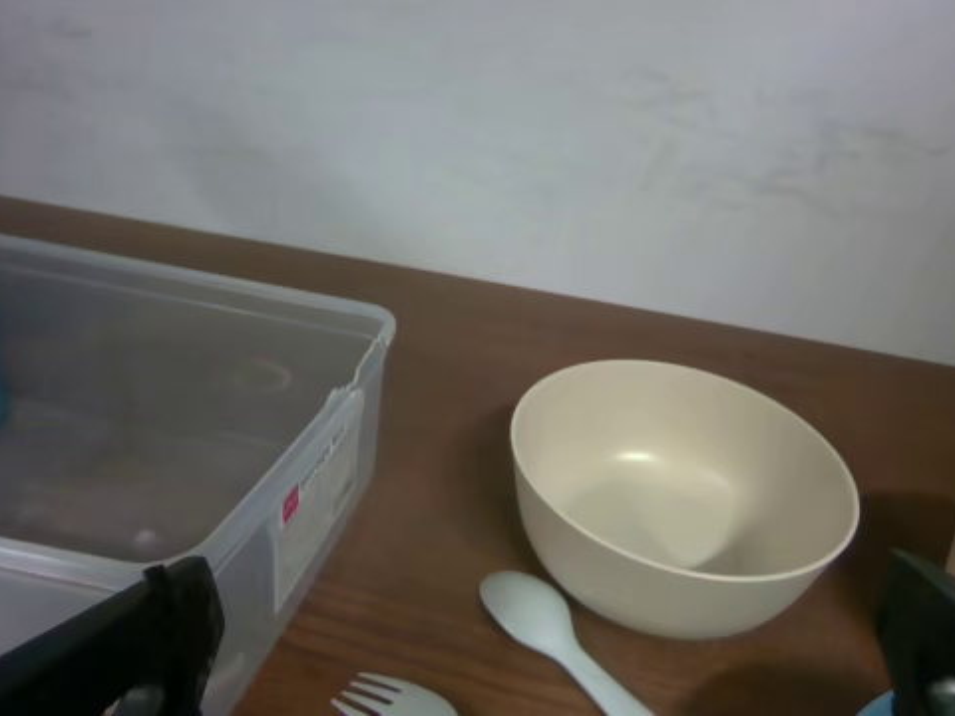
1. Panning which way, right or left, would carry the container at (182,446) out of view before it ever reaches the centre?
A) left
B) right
B)
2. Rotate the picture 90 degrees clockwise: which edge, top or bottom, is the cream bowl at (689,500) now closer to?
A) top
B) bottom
B)
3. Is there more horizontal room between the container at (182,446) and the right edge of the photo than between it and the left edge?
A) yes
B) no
A)
